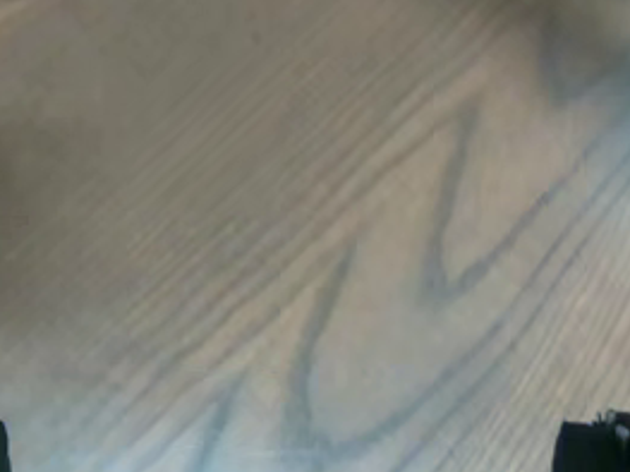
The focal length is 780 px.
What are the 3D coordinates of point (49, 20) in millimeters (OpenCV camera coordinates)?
(-119, -96, 337)

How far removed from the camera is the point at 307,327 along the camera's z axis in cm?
34.5

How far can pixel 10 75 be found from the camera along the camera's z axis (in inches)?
12.79

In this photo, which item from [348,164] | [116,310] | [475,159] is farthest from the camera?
[475,159]

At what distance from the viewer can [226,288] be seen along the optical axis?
1.103 ft

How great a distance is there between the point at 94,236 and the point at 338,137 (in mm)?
125

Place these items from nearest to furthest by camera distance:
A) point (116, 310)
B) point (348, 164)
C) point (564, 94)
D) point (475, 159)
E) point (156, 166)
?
point (116, 310) < point (156, 166) < point (348, 164) < point (475, 159) < point (564, 94)

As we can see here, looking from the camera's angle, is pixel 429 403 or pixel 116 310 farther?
pixel 429 403

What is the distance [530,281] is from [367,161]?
10.1 centimetres

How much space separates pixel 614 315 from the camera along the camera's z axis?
1.329 feet

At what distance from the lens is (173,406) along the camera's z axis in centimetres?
31.6

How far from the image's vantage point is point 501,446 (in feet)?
1.194

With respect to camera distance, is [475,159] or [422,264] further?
[475,159]

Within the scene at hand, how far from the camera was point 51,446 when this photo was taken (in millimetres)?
297

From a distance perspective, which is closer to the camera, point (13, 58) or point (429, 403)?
point (13, 58)

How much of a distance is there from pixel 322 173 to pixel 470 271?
8.7 centimetres

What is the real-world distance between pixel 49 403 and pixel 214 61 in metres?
0.168

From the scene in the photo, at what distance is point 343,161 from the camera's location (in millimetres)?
371

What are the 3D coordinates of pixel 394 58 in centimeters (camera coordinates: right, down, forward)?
(4.0, -9.1, 39.6)

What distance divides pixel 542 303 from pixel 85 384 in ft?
0.724

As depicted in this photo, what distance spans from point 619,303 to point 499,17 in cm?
16.5

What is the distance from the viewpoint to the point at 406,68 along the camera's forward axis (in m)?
0.398

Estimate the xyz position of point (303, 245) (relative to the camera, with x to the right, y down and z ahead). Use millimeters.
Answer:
(-6, 4, 354)
